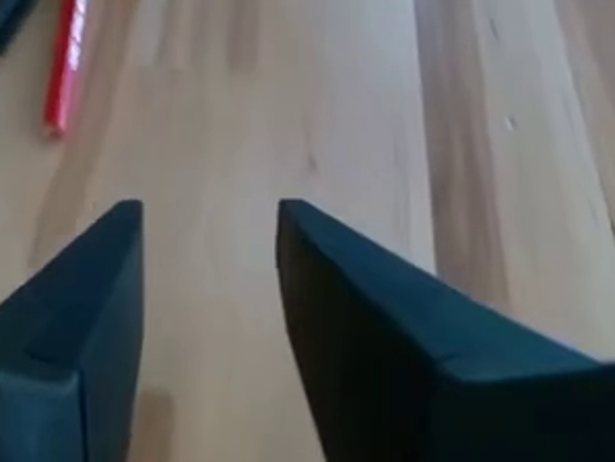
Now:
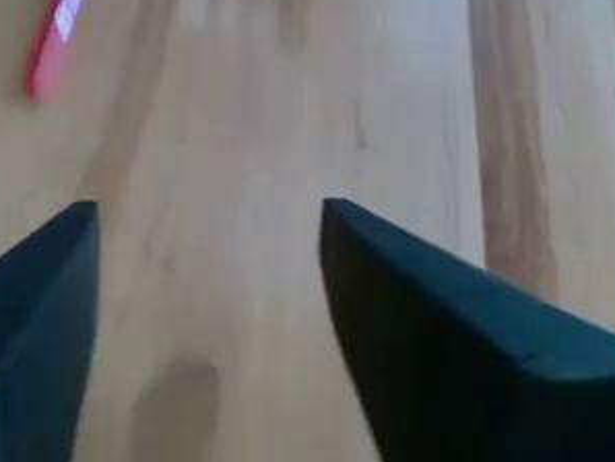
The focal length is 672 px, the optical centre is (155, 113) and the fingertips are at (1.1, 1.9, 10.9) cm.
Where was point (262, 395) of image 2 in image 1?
[218, 423]
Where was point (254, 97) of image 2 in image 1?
[205, 127]
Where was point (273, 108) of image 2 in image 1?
[223, 135]
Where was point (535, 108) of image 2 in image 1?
[484, 120]
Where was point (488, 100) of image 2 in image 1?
[436, 114]
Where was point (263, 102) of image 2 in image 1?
[213, 130]
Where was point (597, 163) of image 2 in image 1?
[545, 169]
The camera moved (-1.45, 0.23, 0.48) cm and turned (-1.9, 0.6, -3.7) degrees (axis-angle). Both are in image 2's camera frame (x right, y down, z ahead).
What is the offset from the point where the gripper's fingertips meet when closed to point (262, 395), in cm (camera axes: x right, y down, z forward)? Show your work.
In image 1: (218, 423)
Lens distortion: small
With the camera's turn undone = (218, 423) rotated by (1.9, -0.6, 3.7) degrees = (191, 399)
Disparity in x = 191 − 262 = -71 px
Pixels from centre = 191 − 155 = 36 px
Depth = (focal length × move right − pixels from centre × move ahead) ÷ disparity = (672 × (-1.45) − 36 × 0.48) ÷ (-71) = (-974.4 − 17.28) ÷ (-71) = -991.68 ÷ (-71) = 14.0 cm
Right of the camera = (x − centre x) × depth ÷ focal length = (262 − 155) × 14.0 ÷ 672 = 2.2 cm
Down from the camera = (y − centre y) × depth ÷ focal length = (395 − 113) × 14.0 ÷ 672 = 5.9 cm
Offset = (right, down, depth) − fingertips = (2.2, 5.9, 14.0) − (1.1, 1.9, 10.9) = (1.1, 4.0, 3.1) cm
If I closed now, would that point be between the fingertips? no
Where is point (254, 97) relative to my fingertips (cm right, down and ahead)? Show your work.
In image 1: (205, 127)
Lens distortion: small
With the camera's turn undone = (205, 127) rotated by (1.9, -0.6, 3.7) degrees = (198, 108)
Disparity in x = 198 − 254 = -56 px
Pixels from centre = 198 − 155 = 43 px
Depth = (focal length × move right − pixels from centre × move ahead) ÷ disparity = (672 × (-1.45) − 43 × 0.48) ÷ (-56) = (-974.4 − 20.64) ÷ (-56) = -995.04 ÷ (-56) = 17.8 cm
Right of the camera = (x − centre x) × depth ÷ focal length = (254 − 155) × 17.8 ÷ 672 = 2.6 cm
Down from the camera = (y − centre y) × depth ÷ focal length = (97 − 113) × 17.8 ÷ 672 = -0.4 cm
Offset = (right, down, depth) − fingertips = (2.6, -0.4, 17.8) − (1.1, 1.9, 10.9) = (1.5, -2.3, 6.9) cm
If I closed now, would that point be between the fingertips? no
